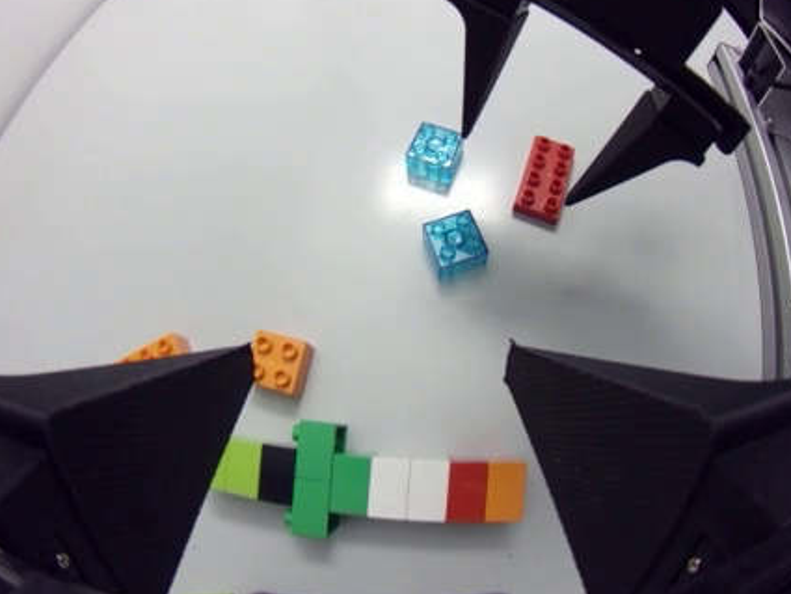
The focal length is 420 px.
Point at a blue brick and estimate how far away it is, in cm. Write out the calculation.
Position in the image: (456, 248)
Opposite edges: (444, 218), (465, 270)
Size in pixels = √((465 - 444)² + (270 - 218)²) = 56 px
Actual size ≈ 3.3 cm
Depth = focal length · actual size / size in pixels = 420 · 3.3 / 56 = 24.8 cm
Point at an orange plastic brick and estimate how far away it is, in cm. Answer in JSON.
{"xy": [281, 352], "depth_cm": 22.5}
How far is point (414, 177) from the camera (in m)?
0.289
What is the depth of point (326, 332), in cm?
25.1
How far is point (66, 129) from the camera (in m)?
0.380
